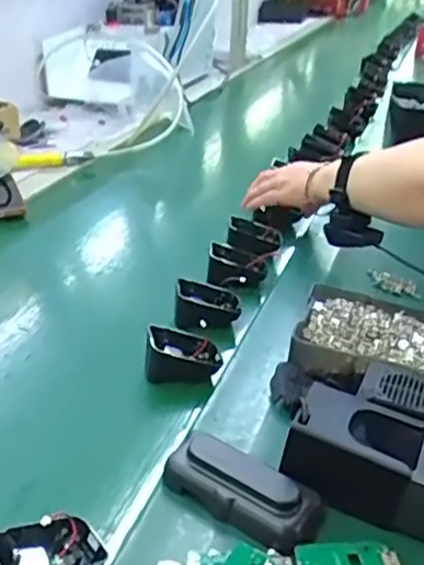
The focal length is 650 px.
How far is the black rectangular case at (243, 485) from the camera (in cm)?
44.7
